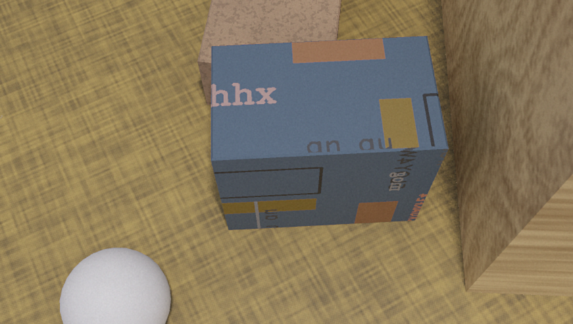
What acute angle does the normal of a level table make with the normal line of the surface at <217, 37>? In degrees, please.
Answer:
About 0 deg.
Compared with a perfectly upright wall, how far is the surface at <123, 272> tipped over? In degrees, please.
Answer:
About 67 deg.
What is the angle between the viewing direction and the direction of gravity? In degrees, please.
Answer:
About 27 deg.
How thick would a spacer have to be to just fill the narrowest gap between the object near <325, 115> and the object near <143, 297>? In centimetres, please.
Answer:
About 3cm.
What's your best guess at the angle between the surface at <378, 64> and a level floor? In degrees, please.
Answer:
About 0 deg.
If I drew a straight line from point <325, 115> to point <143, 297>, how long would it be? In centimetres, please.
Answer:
About 10cm.
